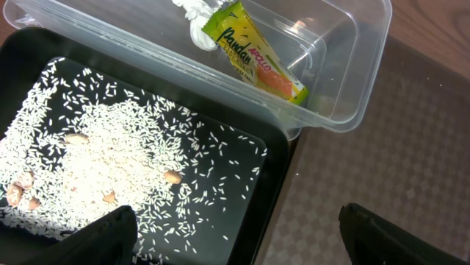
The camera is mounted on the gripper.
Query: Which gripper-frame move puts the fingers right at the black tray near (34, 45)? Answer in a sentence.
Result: Seen from the gripper's frame, the fingertips reach the black tray by moving 185 mm left, 49 mm up and 159 mm forward.
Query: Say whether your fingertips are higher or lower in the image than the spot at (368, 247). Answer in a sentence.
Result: In the image, the fingertips appear higher than the spot at (368, 247).
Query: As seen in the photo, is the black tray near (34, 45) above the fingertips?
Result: Yes.
